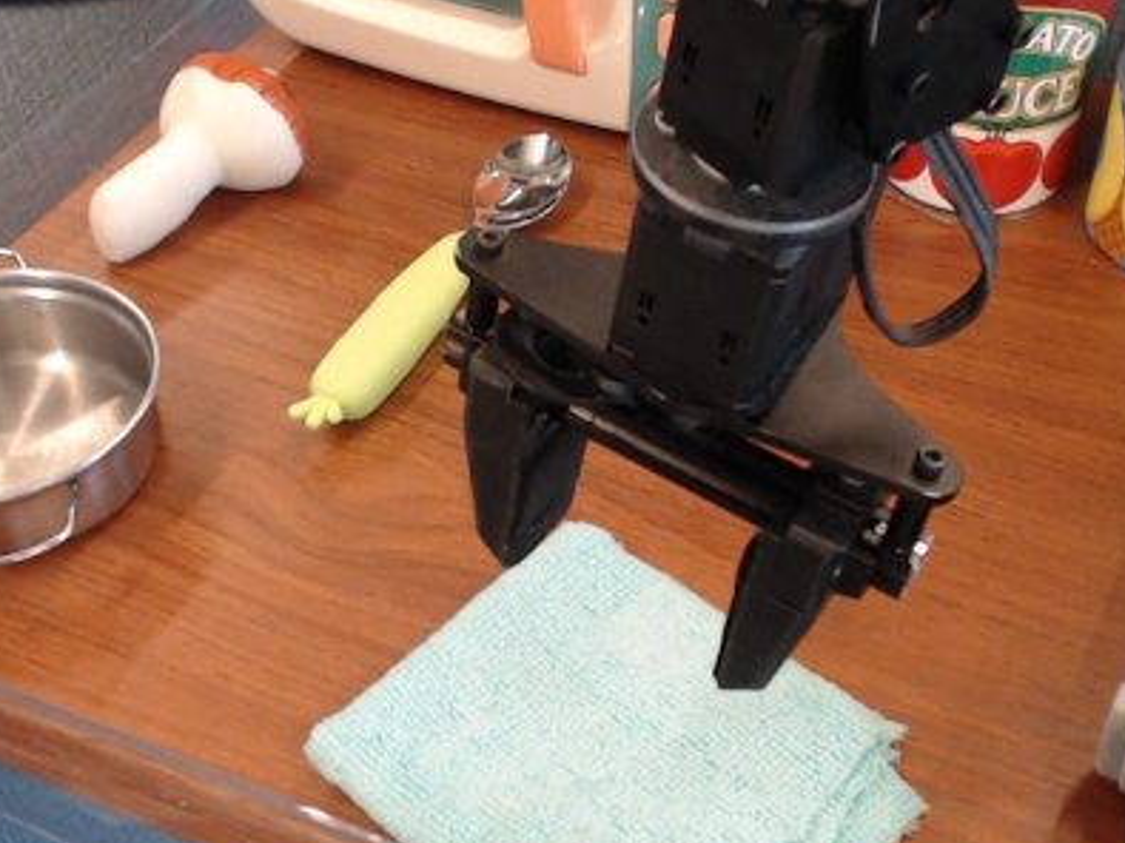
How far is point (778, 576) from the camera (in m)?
0.313
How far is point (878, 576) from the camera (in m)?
0.313
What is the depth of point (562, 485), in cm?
36.3
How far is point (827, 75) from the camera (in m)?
0.255
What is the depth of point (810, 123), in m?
0.260
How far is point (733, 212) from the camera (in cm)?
26.6
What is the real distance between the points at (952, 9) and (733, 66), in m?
0.033
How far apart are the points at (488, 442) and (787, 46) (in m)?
0.111
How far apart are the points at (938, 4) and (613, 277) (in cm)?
9.0
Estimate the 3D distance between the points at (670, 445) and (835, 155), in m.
0.071
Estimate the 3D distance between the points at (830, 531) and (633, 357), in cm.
4.6
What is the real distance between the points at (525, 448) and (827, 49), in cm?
10.9
